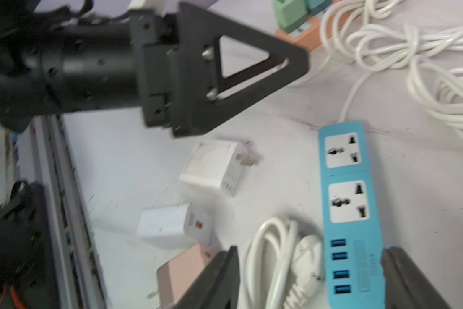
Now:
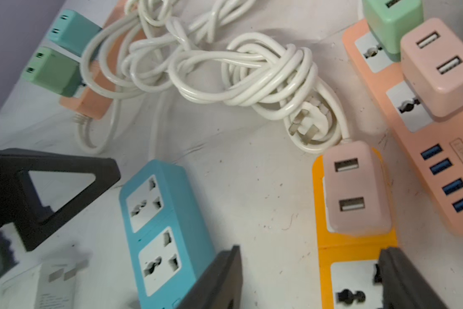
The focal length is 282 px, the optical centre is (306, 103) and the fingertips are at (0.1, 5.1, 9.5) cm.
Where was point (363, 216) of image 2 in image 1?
out of view
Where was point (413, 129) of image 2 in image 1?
out of view
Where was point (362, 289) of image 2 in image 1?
out of view
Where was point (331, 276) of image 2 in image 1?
out of view
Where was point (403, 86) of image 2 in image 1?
out of view
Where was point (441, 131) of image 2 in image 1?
out of view
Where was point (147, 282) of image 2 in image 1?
[333, 211]
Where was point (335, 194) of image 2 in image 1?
out of view
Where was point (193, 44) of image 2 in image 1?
[417, 50]
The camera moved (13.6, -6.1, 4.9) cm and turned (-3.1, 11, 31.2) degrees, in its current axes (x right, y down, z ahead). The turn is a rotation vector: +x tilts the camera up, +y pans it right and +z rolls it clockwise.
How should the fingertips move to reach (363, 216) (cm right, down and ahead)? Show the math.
Match in image 1: out of view, so can't triangulate
Estimated depth ≈ 13.3 cm
Right of the camera ≈ 2.7 cm
Down from the camera ≈ 5.0 cm
Offset = (right, down, depth) - fingertips = (2.7, 5.0, 13.3) - (0.1, 5.1, 9.5) = (2.6, -0.1, 3.8) cm
If I closed now, would that point be between the fingertips? no
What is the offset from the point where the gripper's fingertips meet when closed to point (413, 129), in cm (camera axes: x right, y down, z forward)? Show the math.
Match in image 1: out of view, so can't triangulate
Estimated depth ≈ 18.4 cm
Right of the camera = (x - centre x) · depth / focal length = (413 - 306) · 18.4 / 282 = 7.0 cm
Down from the camera = (y - centre y) · depth / focal length = (129 - 103) · 18.4 / 282 = 1.7 cm
Offset = (right, down, depth) - fingertips = (7.0, 1.7, 18.4) - (0.1, 5.1, 9.5) = (6.9, -3.4, 8.9) cm
If I closed now, would that point be between the fingertips? no
